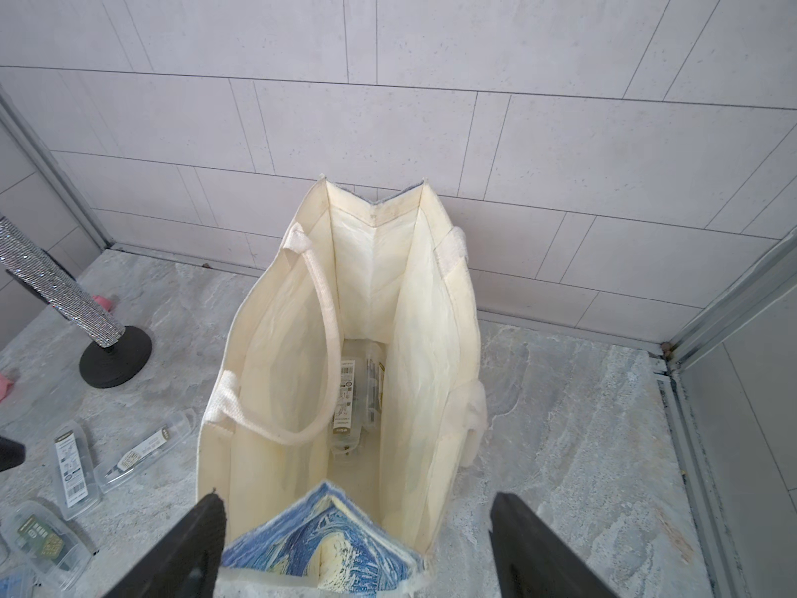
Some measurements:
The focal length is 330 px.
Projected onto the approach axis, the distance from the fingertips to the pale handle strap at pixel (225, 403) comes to 11.7 cm.
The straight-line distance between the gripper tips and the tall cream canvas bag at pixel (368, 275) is 34.7 cm.
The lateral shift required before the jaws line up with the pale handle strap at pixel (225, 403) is 9.3 cm to the left.
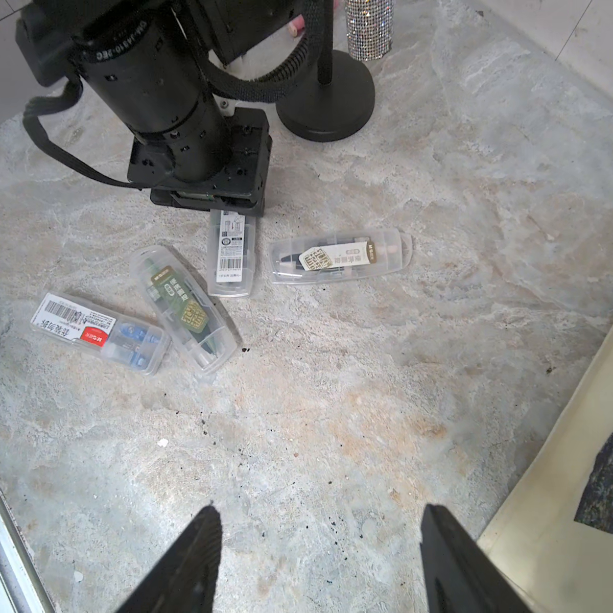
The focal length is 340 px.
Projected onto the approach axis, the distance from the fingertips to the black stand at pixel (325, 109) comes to 38.6 cm.
